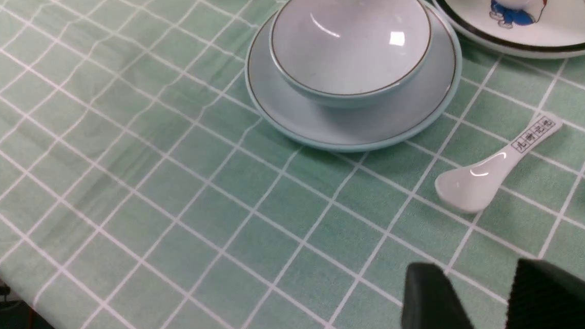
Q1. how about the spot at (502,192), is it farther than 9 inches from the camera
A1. yes

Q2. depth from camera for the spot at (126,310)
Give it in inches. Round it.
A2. approx. 13 inches

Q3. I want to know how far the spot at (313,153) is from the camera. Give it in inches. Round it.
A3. approx. 15 inches

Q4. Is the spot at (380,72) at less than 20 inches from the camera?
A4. yes

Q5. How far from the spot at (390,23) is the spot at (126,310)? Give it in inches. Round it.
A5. approx. 12 inches

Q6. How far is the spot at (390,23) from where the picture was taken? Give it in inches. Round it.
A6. approx. 15 inches

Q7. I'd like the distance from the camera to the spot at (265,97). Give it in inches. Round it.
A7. approx. 16 inches

